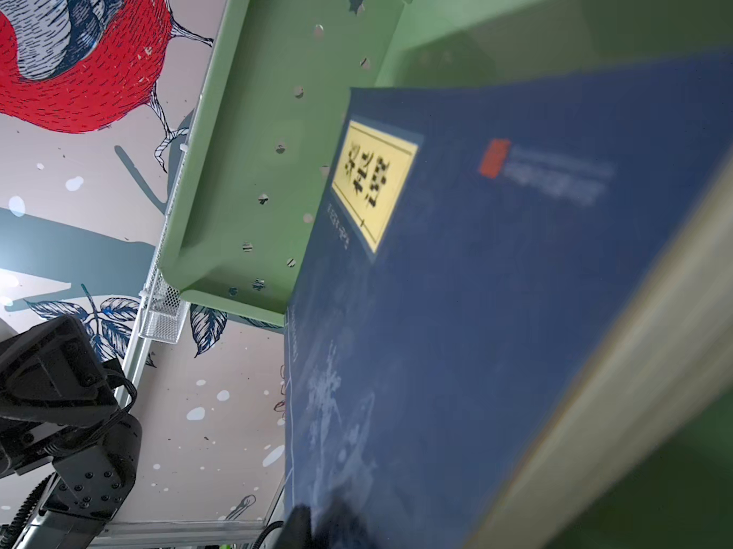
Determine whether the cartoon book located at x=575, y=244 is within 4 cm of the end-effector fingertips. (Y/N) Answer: N.
